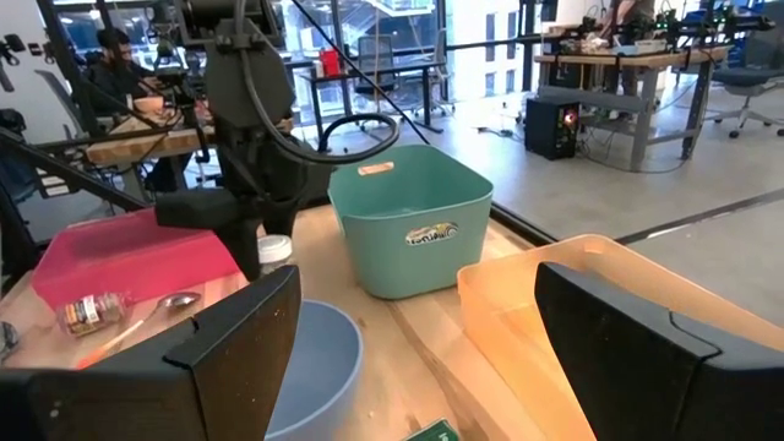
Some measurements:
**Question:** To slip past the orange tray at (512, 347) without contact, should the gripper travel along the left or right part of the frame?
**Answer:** left

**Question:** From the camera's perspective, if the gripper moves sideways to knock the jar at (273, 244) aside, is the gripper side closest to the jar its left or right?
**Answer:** left

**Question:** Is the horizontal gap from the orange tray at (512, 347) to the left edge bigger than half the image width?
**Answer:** yes

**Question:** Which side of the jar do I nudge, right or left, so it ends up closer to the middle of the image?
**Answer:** left

